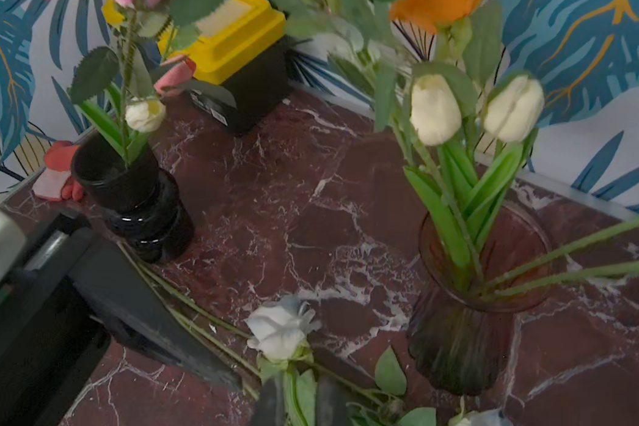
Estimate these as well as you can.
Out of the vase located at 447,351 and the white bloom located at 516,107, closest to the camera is the white bloom.
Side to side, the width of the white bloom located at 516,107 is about 3 centimeters.
